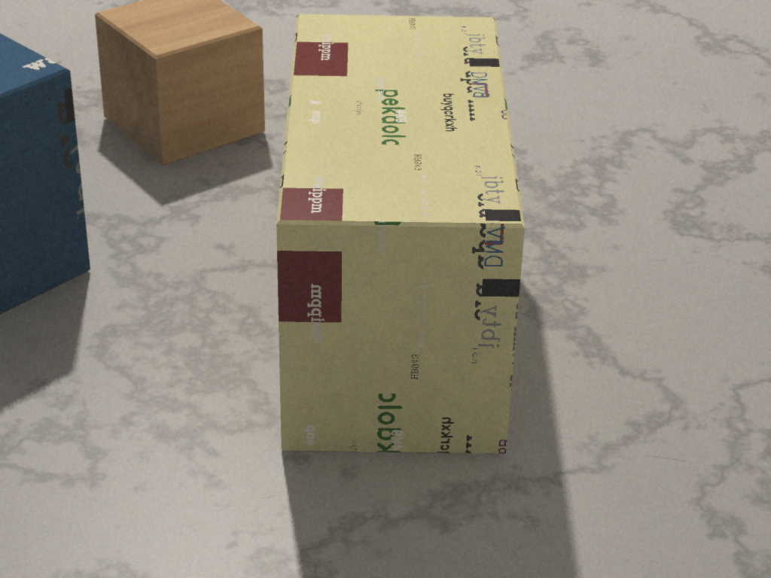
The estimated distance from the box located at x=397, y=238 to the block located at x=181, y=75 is 17 cm.
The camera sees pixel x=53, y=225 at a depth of 48 cm.
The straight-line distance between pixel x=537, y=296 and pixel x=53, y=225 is 15 cm.
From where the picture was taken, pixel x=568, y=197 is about 54 cm away.
